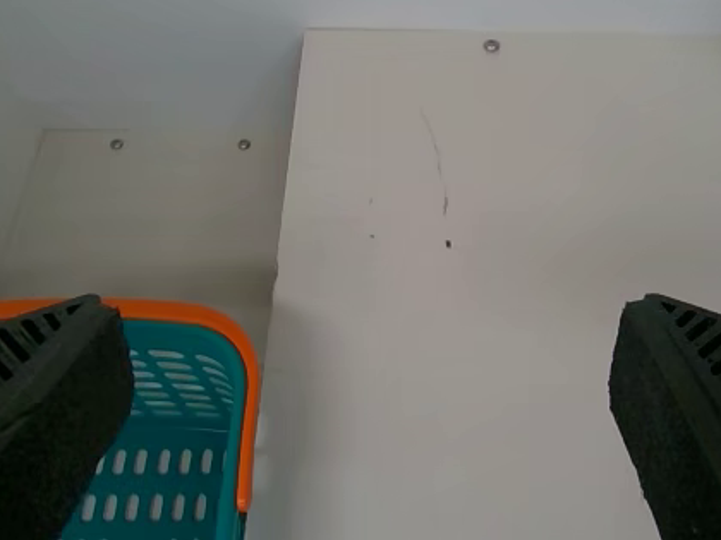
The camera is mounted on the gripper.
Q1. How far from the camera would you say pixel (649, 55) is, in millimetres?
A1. Somewhere near 583 mm.

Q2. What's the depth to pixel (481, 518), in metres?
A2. I'd estimate 0.418 m.

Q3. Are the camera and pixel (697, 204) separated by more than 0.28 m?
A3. Yes

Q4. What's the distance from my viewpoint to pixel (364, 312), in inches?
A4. It's 19.2 in away.

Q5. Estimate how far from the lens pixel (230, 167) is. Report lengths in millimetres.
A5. Approximately 740 mm.

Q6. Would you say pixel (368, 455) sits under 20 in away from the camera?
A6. Yes

